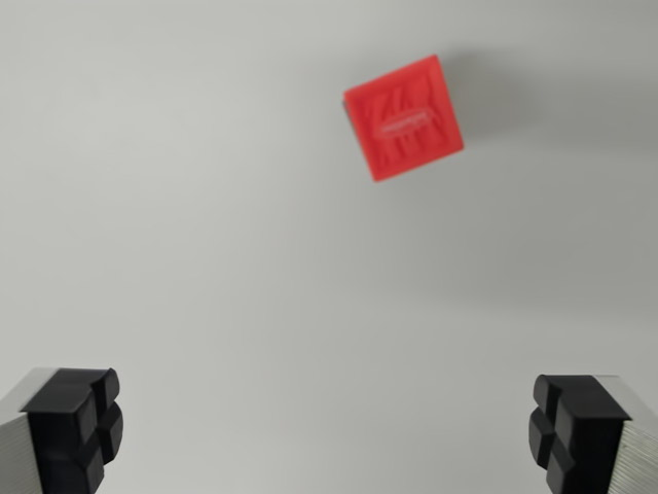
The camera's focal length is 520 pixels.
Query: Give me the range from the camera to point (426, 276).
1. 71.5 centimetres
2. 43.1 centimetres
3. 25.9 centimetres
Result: 2
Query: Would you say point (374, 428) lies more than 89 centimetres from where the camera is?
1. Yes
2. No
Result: 2
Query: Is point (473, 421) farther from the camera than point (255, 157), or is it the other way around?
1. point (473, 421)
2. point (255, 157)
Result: 1
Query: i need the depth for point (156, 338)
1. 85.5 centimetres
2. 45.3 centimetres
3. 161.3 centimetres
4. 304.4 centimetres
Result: 2
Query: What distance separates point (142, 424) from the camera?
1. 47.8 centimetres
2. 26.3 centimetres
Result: 1
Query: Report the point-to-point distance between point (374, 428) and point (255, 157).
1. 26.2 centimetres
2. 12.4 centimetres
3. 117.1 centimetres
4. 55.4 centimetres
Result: 1
